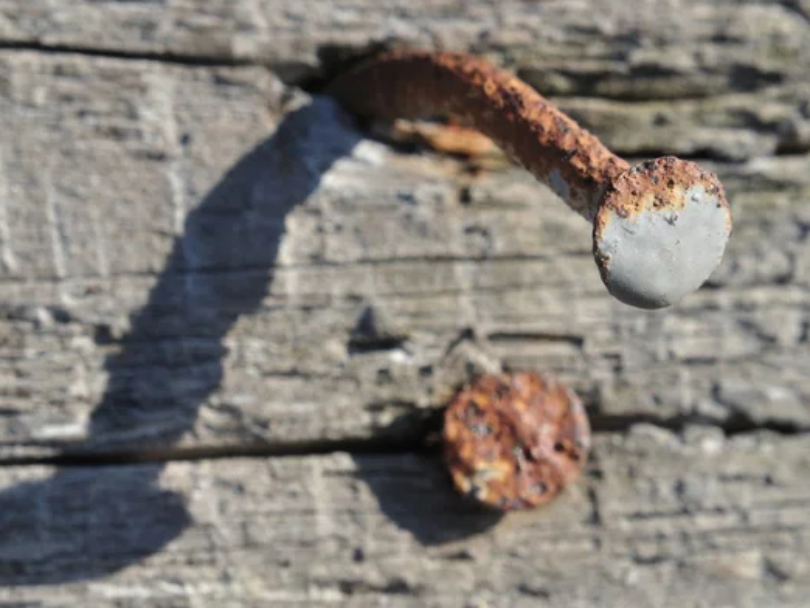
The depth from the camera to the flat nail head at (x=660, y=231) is 0.080 m.
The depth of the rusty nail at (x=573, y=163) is 0.085 m.
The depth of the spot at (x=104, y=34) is 0.108 m.
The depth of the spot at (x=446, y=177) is 0.115 m.
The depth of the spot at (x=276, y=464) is 0.115 m.
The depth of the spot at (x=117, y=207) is 0.110 m.
